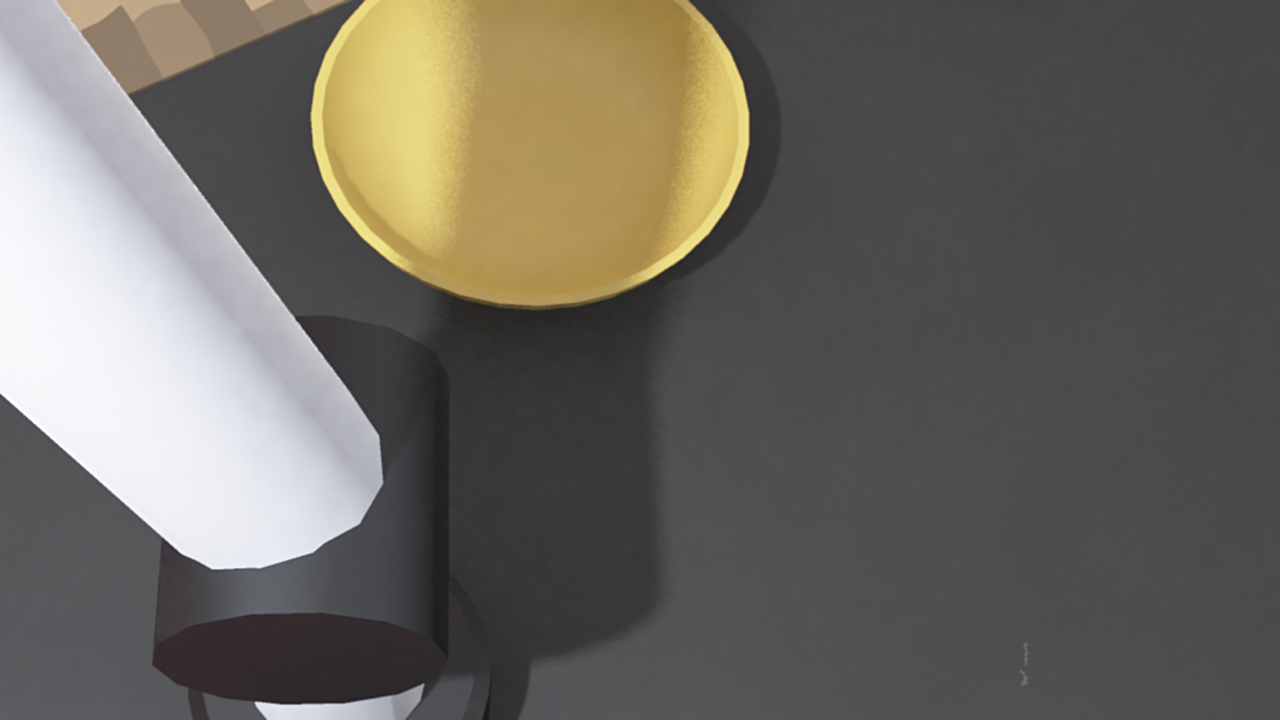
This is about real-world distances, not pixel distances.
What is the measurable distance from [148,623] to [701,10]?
10.27 inches

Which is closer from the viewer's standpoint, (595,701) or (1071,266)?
(595,701)

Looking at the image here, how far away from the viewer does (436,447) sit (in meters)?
0.384

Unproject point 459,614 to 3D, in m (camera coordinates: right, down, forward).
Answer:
(-0.045, 0.064, 0.480)

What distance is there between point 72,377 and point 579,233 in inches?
11.78

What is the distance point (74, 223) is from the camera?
0.257 metres

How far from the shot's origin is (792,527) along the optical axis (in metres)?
0.535

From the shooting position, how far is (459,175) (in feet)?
1.890

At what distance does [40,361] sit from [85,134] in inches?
1.56

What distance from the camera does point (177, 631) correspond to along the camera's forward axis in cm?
35.4

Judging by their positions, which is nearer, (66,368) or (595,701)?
(66,368)

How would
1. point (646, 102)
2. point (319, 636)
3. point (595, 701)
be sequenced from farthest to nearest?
1. point (646, 102)
2. point (595, 701)
3. point (319, 636)

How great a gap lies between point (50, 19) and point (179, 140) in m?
0.340

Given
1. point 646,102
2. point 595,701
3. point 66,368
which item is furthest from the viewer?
point 646,102

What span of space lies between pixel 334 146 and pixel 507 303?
7.5cm

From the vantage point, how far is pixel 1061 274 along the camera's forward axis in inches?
22.84

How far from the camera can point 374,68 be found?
57.4 cm

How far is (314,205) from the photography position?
57.2 centimetres

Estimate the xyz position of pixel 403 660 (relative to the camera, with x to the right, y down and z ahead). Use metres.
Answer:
(-0.046, 0.059, 0.374)

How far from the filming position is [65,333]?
0.890 ft

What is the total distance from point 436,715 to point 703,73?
21.6cm

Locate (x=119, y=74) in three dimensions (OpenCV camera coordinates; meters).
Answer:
(-0.160, -0.088, 0.587)
